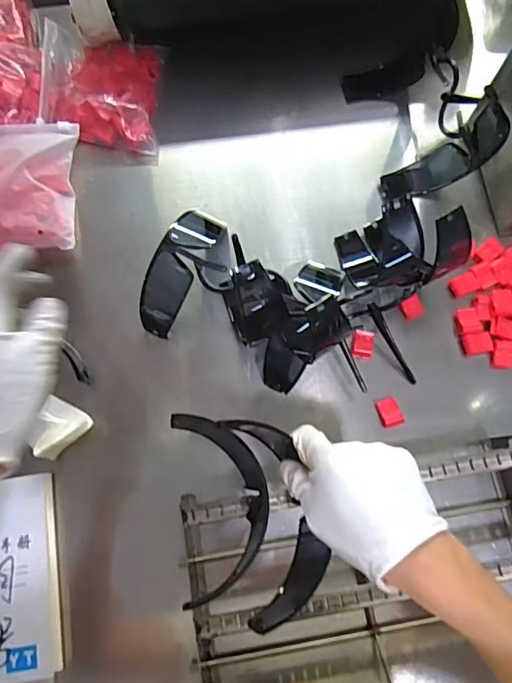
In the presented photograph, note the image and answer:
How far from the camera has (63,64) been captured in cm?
56.9

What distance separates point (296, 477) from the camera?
0.369 m

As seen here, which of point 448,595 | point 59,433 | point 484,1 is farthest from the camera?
point 484,1

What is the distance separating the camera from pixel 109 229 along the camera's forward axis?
0.554 meters

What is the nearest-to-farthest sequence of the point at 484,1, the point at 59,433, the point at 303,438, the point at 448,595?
1. the point at 448,595
2. the point at 303,438
3. the point at 59,433
4. the point at 484,1

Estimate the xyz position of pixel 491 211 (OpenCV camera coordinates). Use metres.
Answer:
(0.267, -0.147, 0.563)

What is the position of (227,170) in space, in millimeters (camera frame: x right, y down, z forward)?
(-33, -199, 576)

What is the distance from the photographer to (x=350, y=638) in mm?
457

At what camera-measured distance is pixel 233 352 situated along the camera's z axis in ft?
1.684

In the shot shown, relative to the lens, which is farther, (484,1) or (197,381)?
(484,1)

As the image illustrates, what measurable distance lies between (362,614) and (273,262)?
35.6 cm

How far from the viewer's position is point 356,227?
1.821 ft

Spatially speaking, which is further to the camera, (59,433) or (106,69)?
(106,69)

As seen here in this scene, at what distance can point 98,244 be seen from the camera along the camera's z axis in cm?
55.0

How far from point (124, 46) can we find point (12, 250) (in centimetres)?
36.6

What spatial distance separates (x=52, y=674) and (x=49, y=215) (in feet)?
1.434

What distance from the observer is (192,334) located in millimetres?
521

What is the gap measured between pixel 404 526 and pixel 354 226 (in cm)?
34.9

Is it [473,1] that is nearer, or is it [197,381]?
[197,381]

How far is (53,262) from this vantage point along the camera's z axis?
0.535m

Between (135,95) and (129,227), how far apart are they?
6.10 inches

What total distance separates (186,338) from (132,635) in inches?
15.29

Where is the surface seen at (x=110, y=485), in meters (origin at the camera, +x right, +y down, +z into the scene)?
(-0.185, 0.183, 0.633)
